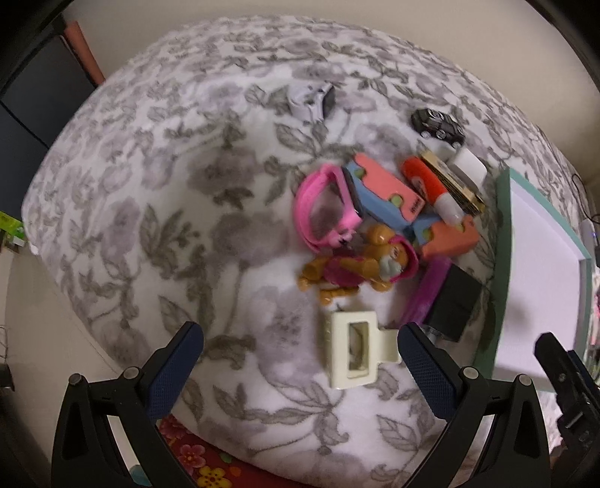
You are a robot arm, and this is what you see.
(1) Has the spot at pixel (315, 199) got more than 0.1 m of space between it and the camera?
Solution: yep
(2) Checking: how far is the spot at pixel (327, 404) from my camera right now in meters? No need to be exact. Number only.
Solution: 0.15
(3) Tell me the distance between the camera and the spot at pixel (281, 111). Report lengths in meters. No need to be exact. Number only.
Solution: 0.21
(4) How far is the spot at pixel (133, 118) from where the picture was taken in meters? No need to be exact. Number only.
Solution: 0.23
(5) Estimate the distance that separates the spot at pixel (133, 118) and the spot at pixel (327, 404). Report lengths in meters. No need to be exact. Number only.
Solution: 0.43
